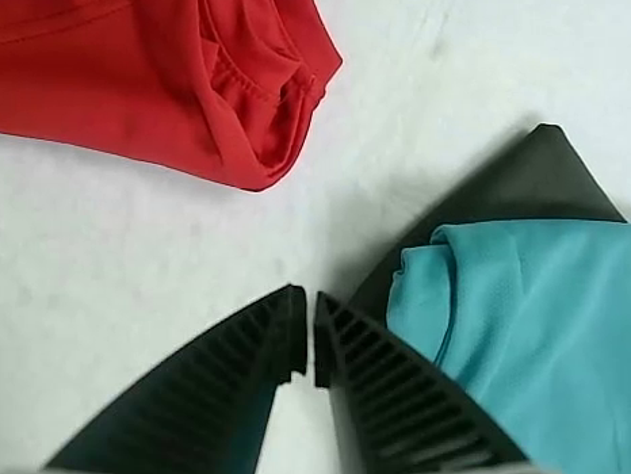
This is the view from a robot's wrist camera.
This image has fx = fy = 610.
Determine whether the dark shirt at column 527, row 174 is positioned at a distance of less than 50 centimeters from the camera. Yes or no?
yes
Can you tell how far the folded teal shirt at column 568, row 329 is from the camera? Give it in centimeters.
about 25.3 centimeters
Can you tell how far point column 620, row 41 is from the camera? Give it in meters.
about 0.283 meters
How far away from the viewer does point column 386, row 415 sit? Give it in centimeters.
about 9.4 centimeters
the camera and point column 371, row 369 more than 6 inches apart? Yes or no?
no
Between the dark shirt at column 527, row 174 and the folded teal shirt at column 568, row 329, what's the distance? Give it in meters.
about 0.070 meters
